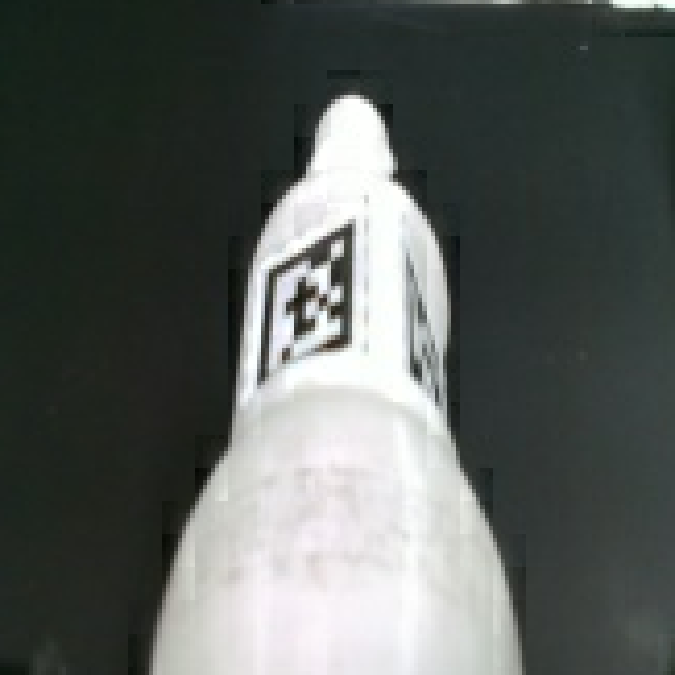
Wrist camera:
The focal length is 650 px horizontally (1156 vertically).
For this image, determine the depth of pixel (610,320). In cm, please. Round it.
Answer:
19 cm.
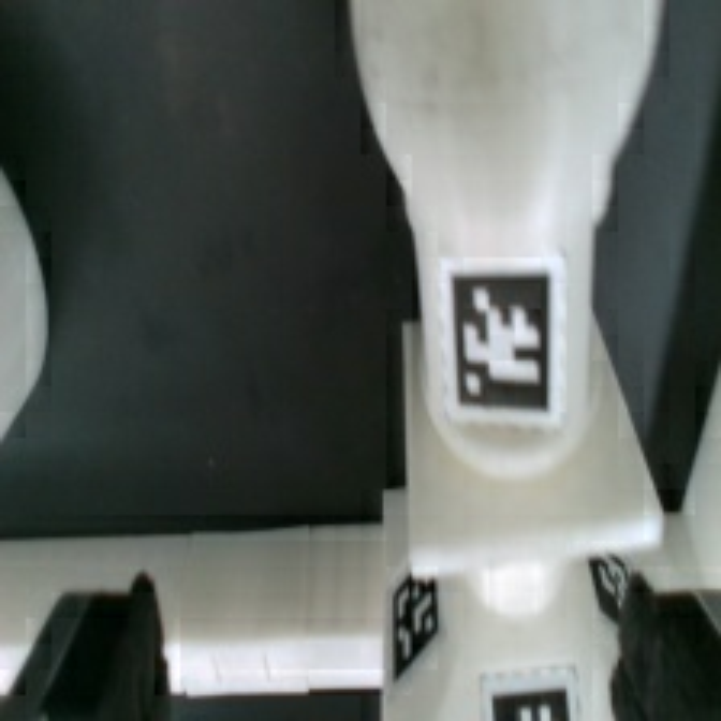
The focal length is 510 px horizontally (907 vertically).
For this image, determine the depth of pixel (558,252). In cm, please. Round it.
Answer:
10 cm.
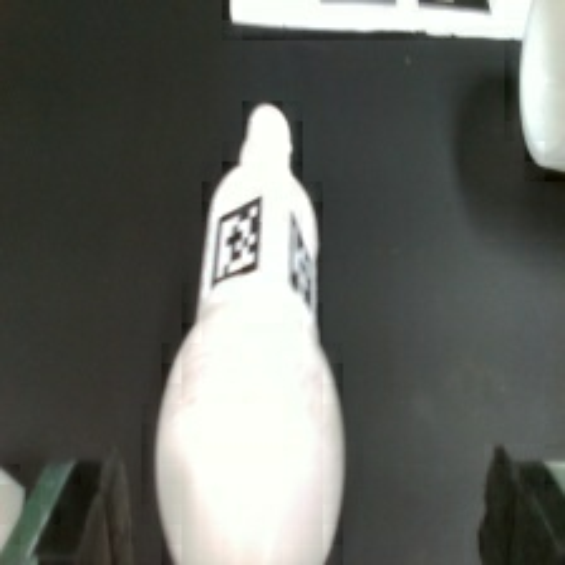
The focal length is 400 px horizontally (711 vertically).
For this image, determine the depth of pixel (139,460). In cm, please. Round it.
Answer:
16 cm.
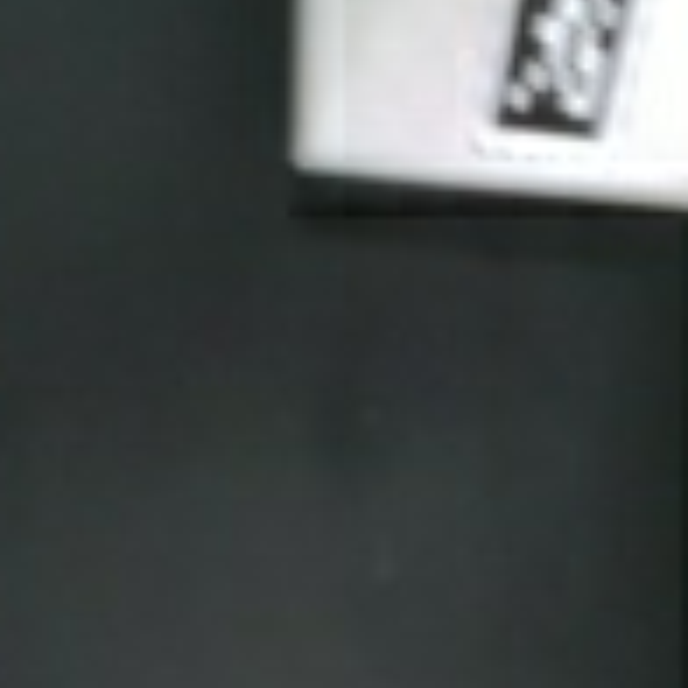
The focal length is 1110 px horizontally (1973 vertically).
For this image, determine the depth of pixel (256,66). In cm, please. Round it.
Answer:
20 cm.
